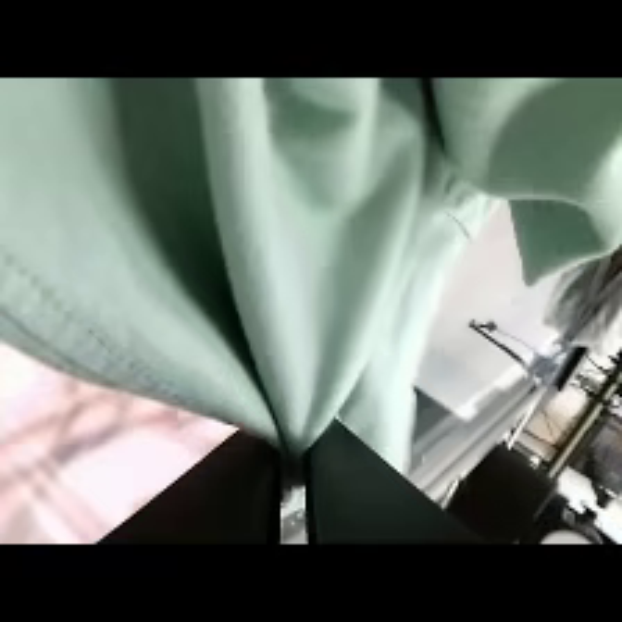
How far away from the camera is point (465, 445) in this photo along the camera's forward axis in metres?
0.610

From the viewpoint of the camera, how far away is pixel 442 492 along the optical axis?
1.902ft

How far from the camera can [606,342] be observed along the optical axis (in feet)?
2.479

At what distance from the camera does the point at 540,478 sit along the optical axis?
2.036 feet

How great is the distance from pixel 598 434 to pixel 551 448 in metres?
0.257

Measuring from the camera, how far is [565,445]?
2724 mm

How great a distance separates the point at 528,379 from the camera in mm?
701

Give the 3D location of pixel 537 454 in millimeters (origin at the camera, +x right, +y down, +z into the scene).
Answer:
(1062, 572, 2864)

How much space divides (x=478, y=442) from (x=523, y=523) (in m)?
0.080

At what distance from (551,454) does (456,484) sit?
8.008 feet

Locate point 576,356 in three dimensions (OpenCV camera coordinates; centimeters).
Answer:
(40.4, 5.1, 94.1)

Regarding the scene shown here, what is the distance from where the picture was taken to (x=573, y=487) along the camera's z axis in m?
2.967

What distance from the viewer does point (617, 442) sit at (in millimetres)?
2601

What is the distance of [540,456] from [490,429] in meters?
2.407

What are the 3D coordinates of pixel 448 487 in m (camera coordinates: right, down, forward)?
(0.140, 0.147, 0.589)

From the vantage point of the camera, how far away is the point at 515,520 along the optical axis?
60.1 cm
